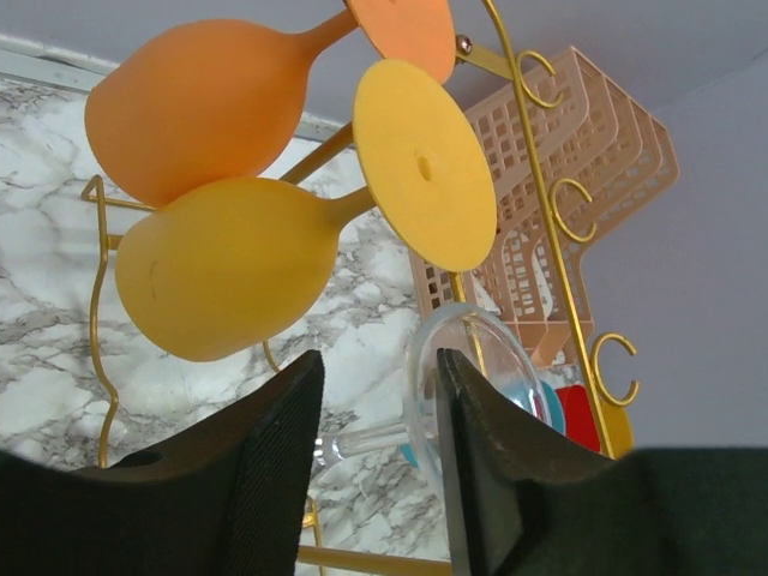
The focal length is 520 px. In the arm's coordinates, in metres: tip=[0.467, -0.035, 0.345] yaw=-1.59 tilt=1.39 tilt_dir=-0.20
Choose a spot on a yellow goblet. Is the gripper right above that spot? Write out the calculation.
Yellow goblet: at (227, 257)
Where the gripper would land: (62, 466)
Offset right in the picture: about -0.016 m (as if seen from straight overhead; perspective puts the point's pixel right of the landing spot)
Offset up in the picture: about 0.058 m
Picture right, in the arm's axes = (cos(yaw), sin(yaw)) = (cos(-1.59), sin(-1.59)) = (-0.019, -1.000)
Picture up, in the arm's axes = (-sin(yaw), cos(yaw)) = (1.000, -0.019)
Move = offset right * picture right + offset up * picture up = -0.016 * (-0.019, -1.000) + 0.058 * (1.000, -0.019) = (0.058, 0.015) m
Goal = tip + move = (0.467, -0.035) + (0.058, 0.015) = (0.525, -0.020) m
Distance to move = sqrt(0.058^2 + 0.015^2) = 0.060 m
Lined up (within 0.02 m)? 0.060 >= 0.02, so no
